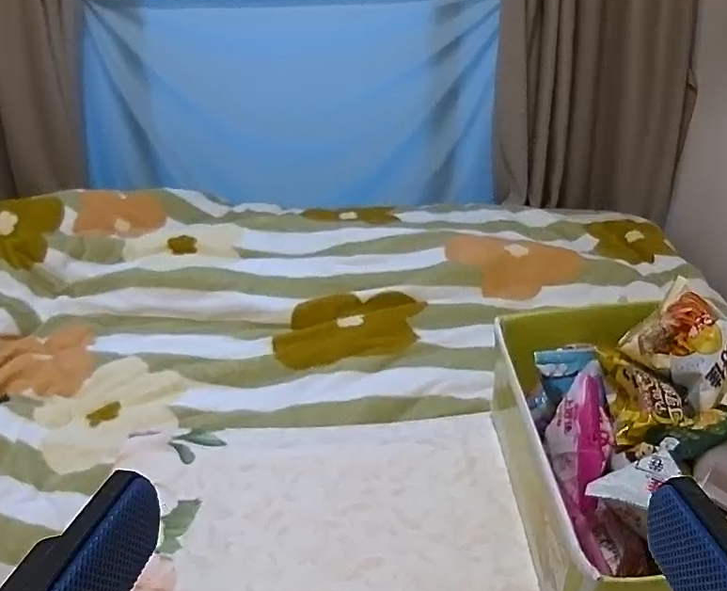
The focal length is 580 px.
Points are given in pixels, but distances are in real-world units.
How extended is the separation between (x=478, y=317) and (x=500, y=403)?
21.47 inches

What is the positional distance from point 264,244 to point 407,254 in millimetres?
330

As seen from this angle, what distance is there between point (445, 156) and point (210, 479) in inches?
54.63

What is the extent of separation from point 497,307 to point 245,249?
1.851ft

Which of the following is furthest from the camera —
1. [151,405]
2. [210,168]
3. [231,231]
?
[210,168]

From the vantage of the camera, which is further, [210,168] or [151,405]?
[210,168]

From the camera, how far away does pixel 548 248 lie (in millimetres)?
1230

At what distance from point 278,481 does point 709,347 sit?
0.422 m

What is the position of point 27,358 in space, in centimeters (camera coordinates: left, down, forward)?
(66.2, 11.6, 100.2)

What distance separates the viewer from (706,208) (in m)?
1.361

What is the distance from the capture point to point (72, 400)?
930 millimetres

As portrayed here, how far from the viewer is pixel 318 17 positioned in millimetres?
1520

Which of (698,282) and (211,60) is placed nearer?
(698,282)

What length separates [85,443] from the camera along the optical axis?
843mm

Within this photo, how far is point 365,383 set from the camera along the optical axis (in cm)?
92.6

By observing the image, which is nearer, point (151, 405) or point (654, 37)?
point (151, 405)

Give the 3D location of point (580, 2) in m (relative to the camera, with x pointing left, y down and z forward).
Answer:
(-0.567, -0.795, 1.343)

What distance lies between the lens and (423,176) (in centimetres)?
175.7

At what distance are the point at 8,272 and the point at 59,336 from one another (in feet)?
0.789

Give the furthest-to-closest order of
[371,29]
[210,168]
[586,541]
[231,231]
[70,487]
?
[210,168], [371,29], [231,231], [70,487], [586,541]

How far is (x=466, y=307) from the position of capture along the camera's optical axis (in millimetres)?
1113

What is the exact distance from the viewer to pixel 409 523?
49.7 centimetres

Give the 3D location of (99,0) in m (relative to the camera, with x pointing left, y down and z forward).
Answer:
(0.795, -0.871, 1.437)
